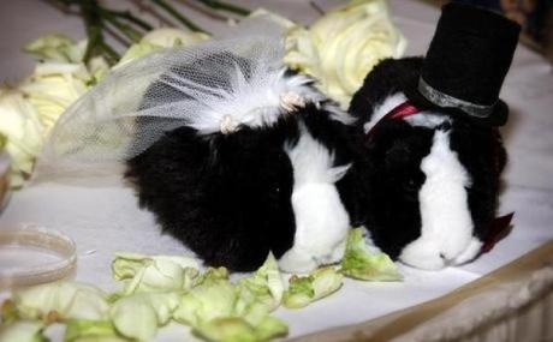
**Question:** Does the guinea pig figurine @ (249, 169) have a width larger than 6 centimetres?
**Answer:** Yes.

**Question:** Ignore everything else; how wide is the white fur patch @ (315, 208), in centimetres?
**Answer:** My estimate is 3.0 centimetres.

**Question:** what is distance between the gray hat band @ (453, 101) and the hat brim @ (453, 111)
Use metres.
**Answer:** 0.006 metres

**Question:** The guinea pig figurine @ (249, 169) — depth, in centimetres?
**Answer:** Close to 80.6 centimetres.

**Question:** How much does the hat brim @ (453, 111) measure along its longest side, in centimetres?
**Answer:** I'd say 6.2 centimetres.

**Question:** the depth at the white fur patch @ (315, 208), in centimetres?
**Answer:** It's 81.1 centimetres away.

